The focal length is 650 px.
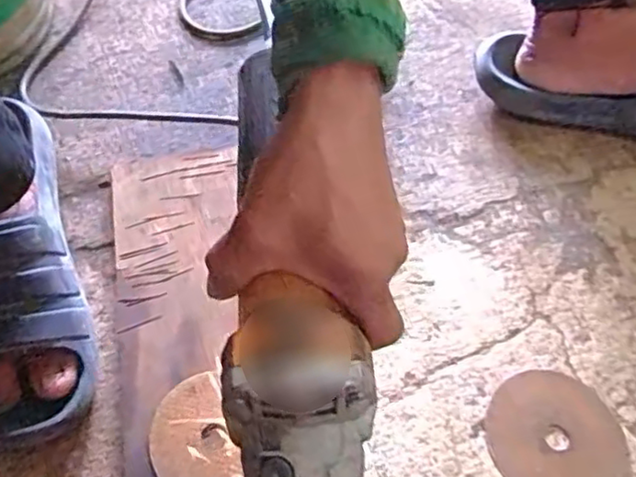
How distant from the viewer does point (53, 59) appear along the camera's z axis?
58.4 cm

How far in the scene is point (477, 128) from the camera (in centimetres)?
56.8

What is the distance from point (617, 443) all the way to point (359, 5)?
13.00 inches

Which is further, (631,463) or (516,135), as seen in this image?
(516,135)

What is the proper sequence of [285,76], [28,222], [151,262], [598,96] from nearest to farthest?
[285,76] → [28,222] → [151,262] → [598,96]

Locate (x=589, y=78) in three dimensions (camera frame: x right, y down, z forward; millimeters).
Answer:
(220, -131, 538)

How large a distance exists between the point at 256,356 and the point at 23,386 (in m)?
0.197

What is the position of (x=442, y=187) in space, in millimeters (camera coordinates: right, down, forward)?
(101, -43, 538)

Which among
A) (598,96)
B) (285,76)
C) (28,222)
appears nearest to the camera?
(285,76)

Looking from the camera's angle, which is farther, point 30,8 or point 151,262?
point 30,8

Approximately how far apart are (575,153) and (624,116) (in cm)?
4.8

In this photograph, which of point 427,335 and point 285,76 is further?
point 427,335

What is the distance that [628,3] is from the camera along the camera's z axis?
1.596 ft

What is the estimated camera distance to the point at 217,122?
55.1 centimetres

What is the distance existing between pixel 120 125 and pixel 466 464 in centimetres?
37.6

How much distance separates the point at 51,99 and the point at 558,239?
17.45 inches

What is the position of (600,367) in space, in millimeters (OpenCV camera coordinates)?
(192, 86, 470)

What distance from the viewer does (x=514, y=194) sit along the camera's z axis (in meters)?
0.538

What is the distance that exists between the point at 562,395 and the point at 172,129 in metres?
0.360

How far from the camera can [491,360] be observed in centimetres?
46.7

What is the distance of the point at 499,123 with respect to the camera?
22.49 inches

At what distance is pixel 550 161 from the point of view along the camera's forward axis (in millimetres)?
559

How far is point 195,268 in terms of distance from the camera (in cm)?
46.3
